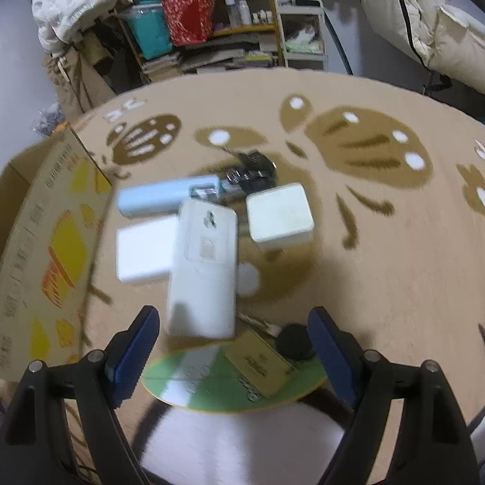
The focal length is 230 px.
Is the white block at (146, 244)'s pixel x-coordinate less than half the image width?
yes
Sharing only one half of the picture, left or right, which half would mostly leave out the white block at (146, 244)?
right
